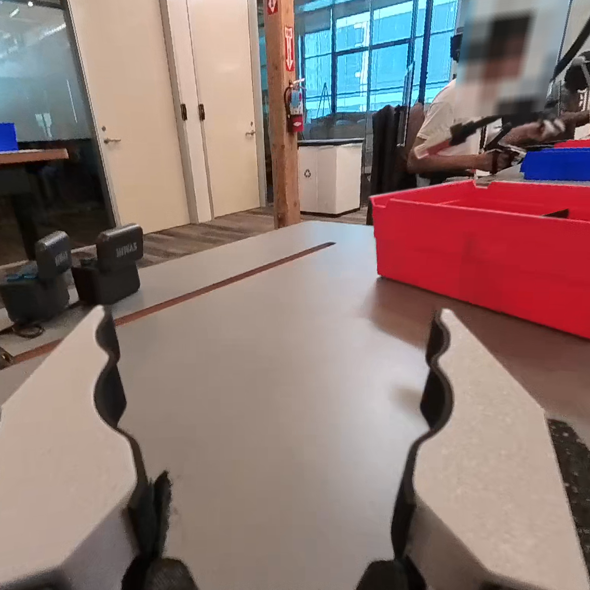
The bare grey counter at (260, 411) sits 296 mm from the camera.
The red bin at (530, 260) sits 404 mm from the camera.
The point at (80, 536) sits 58 mm from the camera.
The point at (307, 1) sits 5430 mm from the camera.
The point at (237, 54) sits 4941 mm from the camera.
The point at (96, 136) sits 3795 mm from the camera.
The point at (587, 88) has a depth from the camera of 3267 mm.
